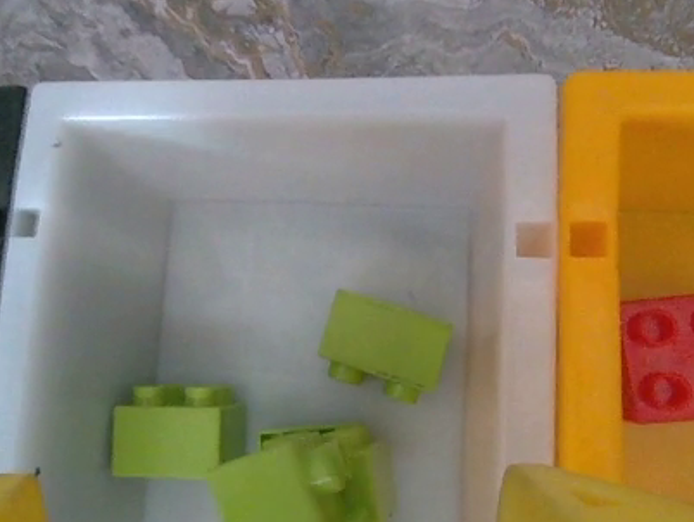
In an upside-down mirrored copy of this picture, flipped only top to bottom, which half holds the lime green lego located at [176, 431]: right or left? Left
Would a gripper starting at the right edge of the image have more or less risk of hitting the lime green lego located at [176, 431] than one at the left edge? Less
